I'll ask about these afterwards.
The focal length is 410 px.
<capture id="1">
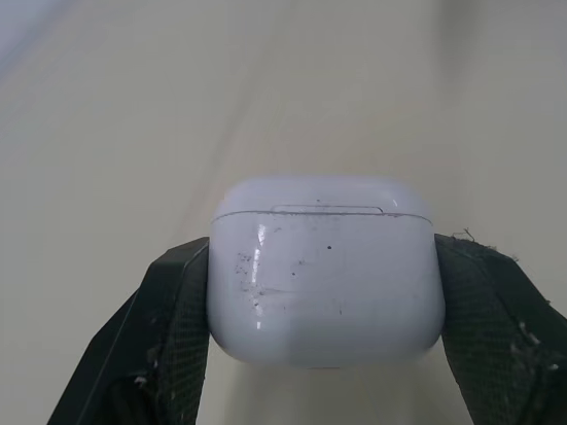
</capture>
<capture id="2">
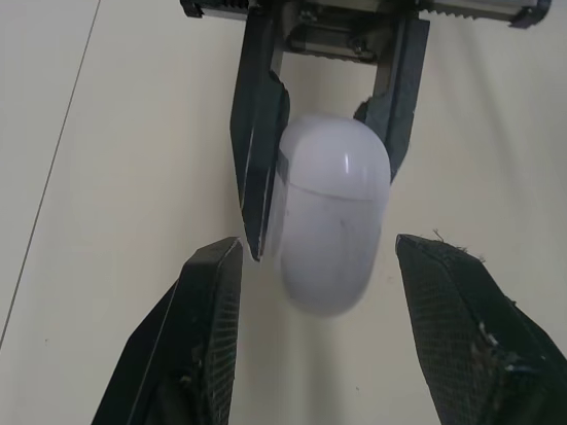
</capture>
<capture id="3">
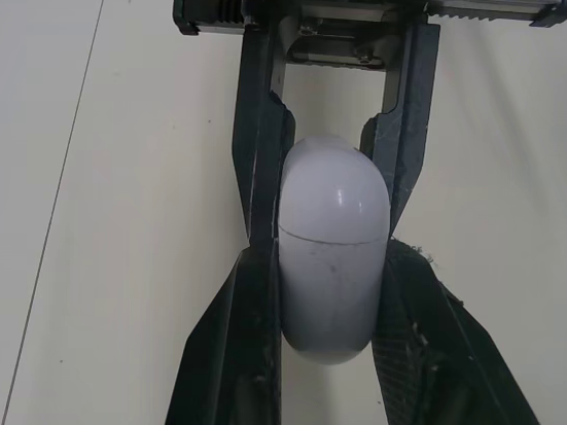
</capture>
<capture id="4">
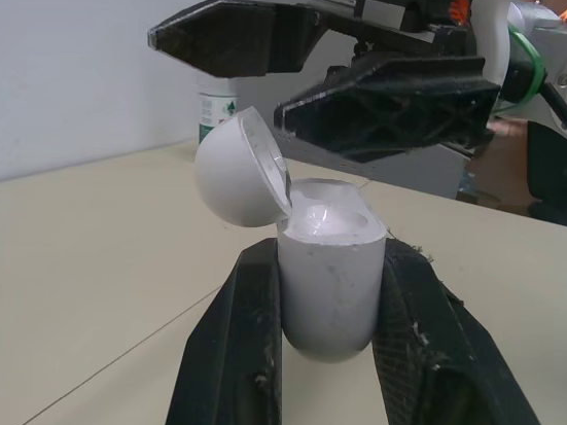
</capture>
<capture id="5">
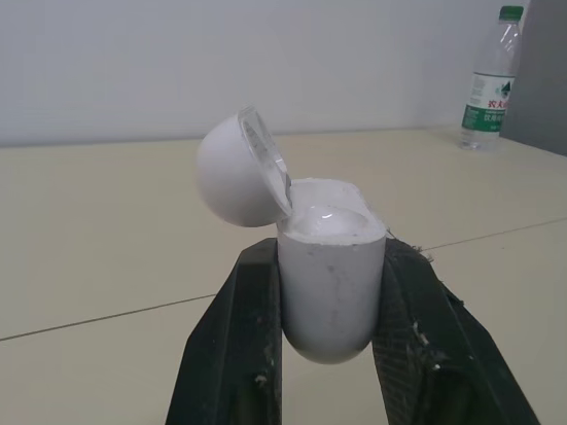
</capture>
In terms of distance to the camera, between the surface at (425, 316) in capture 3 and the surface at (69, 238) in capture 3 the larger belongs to the surface at (69, 238) in capture 3.
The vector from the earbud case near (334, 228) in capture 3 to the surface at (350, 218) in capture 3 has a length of 0.3 cm.
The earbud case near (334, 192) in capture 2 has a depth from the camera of 8.1 cm.
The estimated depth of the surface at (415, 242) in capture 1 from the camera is 8.4 cm.
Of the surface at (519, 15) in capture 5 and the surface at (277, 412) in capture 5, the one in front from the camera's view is the surface at (277, 412) in capture 5.
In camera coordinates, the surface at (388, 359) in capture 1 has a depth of 7.9 cm.
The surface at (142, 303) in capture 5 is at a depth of 29.0 cm.
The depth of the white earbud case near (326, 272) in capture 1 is 7.9 cm.
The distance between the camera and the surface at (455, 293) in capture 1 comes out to 8.1 cm.
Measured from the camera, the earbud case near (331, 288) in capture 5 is 7.2 cm away.
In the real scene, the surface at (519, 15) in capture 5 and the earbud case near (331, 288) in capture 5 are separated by 73.9 cm, point to point.
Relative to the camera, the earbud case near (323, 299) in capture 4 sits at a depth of 7.3 cm.
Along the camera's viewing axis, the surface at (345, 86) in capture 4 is 9.5 cm out.
